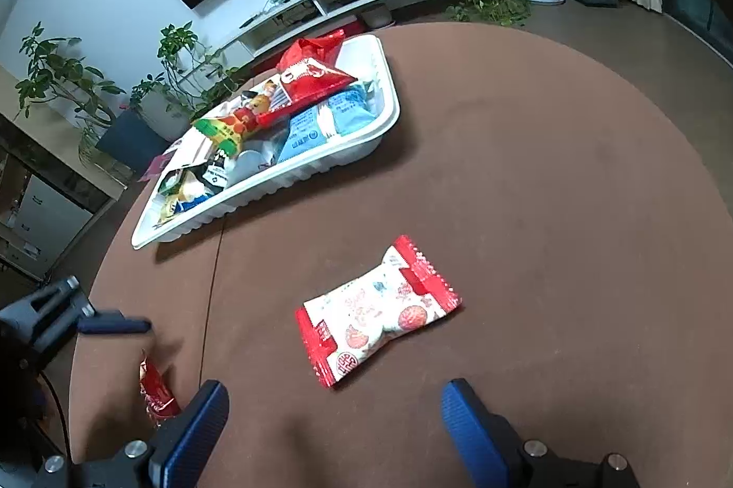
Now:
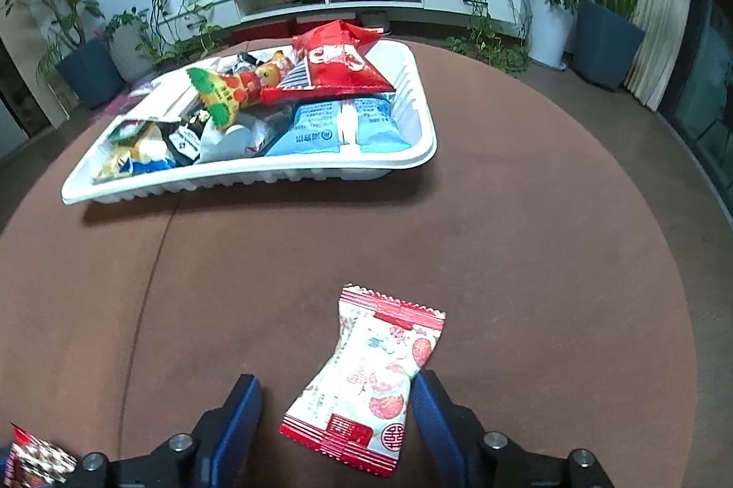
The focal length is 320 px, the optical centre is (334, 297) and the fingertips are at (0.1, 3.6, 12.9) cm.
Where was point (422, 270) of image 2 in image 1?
[413, 215]
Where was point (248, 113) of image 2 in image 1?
[254, 139]
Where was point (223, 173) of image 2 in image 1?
[245, 189]
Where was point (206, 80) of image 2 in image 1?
[209, 126]
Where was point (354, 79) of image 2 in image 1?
[322, 83]
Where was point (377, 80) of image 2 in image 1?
[339, 77]
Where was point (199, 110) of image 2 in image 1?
[218, 149]
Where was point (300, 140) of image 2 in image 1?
[295, 146]
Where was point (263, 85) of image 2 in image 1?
[257, 113]
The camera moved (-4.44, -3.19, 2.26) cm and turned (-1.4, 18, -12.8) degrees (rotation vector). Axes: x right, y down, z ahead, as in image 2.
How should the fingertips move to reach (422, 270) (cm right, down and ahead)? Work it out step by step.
Same point in image 1: (413, 215)
Lens distortion: small
With the camera's turn undone = (413, 215) rotated by (1.4, -18, 12.8) degrees = (328, 218)
Parallax in x = 328 - 422 = -94 px
Pixels from centre = 328 - 334 = -6 px
Depth = (focal length * move right - pixels from centre * move ahead) / parallax = (320 * (-4.44) - (-6) * 2.26) / (-94) = (-1420.8 - (-13.56)) / (-94) = -1407.24 / (-94) = 15.0 cm
Right of the camera = (x - centre x) * depth / focal length = (422 - 334) * 15.0 / 320 = 4.1 cm
Down from the camera = (y - centre y) * depth / focal length = (270 - 297) * 15.0 / 320 = -1.3 cm
From the fingertips = (right, down, depth) - fingertips = (4.1, -1.3, 15.0) - (0.1, 3.6, 12.9) = (4.0, -4.9, 2.1) cm
Between the fingers? no
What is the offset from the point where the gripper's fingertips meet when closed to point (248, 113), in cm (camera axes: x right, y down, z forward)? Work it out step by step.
Same point in image 1: (254, 139)
Lens distortion: too large to triangulate
Estimated depth ~ 16.4 cm
Right of the camera ~ -5.2 cm
Down from the camera ~ -11.1 cm
From the fingertips = (right, down, depth) - fingertips = (-5.2, -11.1, 16.4) - (0.1, 3.6, 12.9) = (-5.3, -14.7, 3.5) cm
Between the fingers? no
